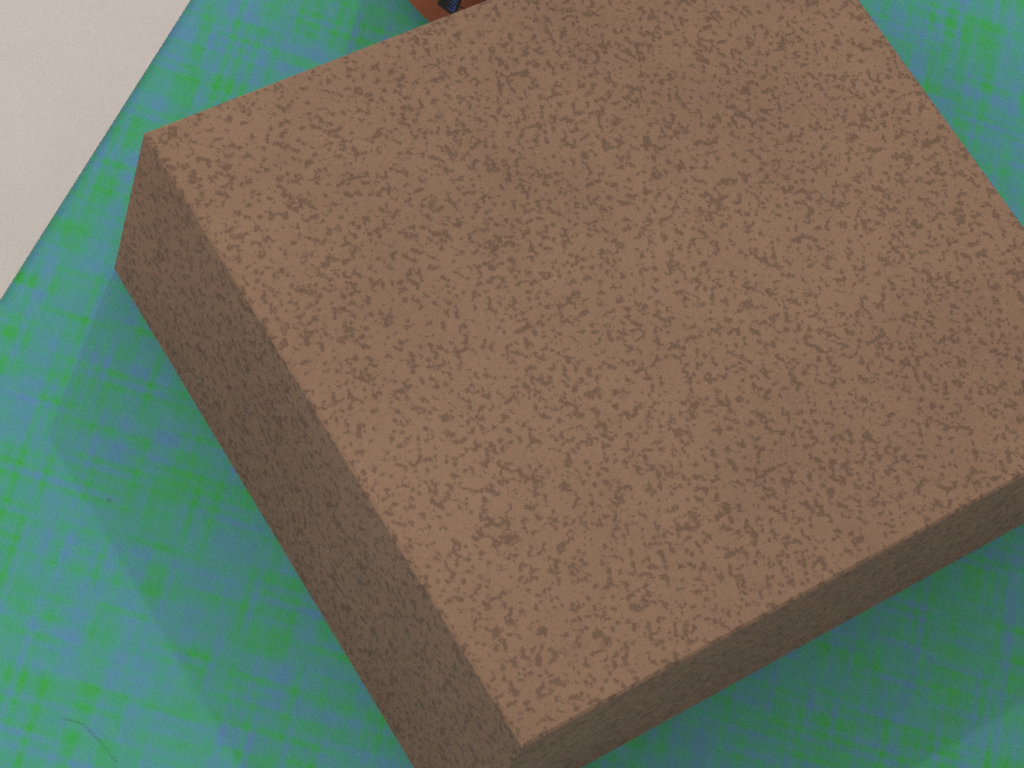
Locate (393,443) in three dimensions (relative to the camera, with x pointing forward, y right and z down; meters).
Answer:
(0.679, -0.031, 0.016)

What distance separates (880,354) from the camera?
2.390 ft

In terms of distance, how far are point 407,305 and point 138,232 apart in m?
0.091

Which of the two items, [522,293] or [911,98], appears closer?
[522,293]

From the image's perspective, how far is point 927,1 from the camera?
893mm

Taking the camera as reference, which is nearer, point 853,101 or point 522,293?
point 522,293

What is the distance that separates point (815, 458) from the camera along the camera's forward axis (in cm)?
70.8

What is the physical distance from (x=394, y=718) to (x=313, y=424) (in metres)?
0.092

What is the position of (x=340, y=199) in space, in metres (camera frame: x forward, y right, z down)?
(0.708, -0.047, -0.050)

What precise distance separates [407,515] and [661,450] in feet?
0.244

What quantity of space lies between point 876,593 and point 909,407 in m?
0.067

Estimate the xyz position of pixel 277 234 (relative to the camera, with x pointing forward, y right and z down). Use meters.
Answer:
(0.699, -0.063, -0.040)

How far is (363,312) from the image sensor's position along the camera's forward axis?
0.694m

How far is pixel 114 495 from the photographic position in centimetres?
73.7

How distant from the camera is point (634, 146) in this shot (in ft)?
2.428

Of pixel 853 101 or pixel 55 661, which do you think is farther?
pixel 853 101

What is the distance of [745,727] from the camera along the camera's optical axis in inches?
29.62

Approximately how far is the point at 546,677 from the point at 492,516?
0.046 metres

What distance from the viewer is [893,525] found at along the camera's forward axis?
2.310 ft

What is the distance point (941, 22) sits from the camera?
891mm

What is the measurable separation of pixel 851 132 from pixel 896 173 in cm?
1.8
